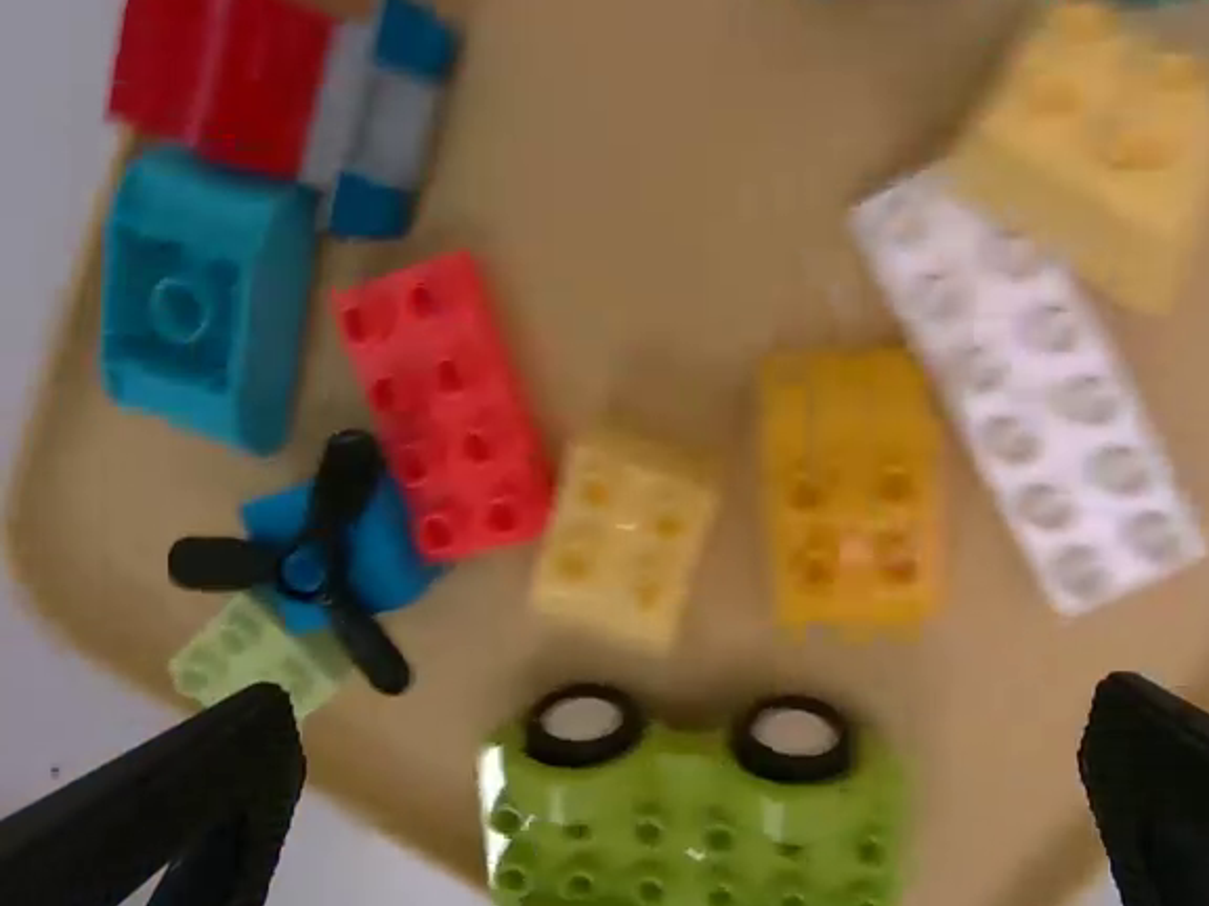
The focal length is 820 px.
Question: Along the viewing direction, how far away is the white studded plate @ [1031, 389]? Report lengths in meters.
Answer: 0.161 m

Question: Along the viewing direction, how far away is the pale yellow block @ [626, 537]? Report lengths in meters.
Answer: 0.167 m

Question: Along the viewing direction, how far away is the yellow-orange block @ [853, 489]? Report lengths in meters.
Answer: 0.159 m

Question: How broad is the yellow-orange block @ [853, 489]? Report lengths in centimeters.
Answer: 3.4 cm

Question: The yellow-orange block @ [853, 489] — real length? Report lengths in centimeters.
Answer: 5.5 cm

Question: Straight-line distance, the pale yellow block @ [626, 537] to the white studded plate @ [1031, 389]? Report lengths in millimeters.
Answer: 86 mm

